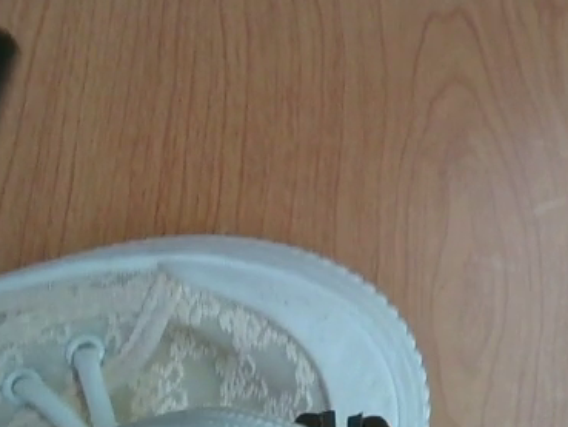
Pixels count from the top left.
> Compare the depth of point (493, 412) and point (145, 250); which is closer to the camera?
Point (145, 250)
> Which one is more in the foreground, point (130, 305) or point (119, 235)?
Point (130, 305)
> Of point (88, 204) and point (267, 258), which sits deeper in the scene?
Point (88, 204)
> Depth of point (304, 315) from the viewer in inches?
6.2 inches
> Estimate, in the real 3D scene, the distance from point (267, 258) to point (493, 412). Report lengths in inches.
4.0 inches
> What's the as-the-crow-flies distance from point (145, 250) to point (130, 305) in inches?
0.8 inches
